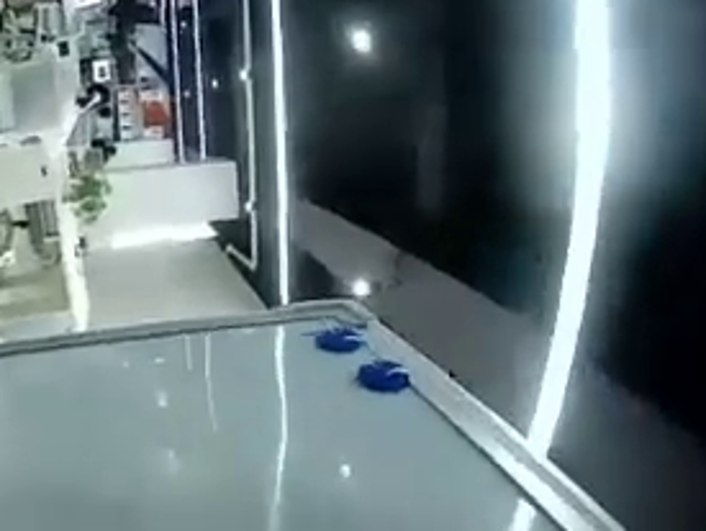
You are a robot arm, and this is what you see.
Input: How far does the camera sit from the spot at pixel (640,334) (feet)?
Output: It's 5.4 ft away.
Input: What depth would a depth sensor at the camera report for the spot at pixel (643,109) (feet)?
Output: It's about 5.0 ft away.
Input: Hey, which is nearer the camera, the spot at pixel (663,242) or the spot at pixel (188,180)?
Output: Going with the spot at pixel (663,242).
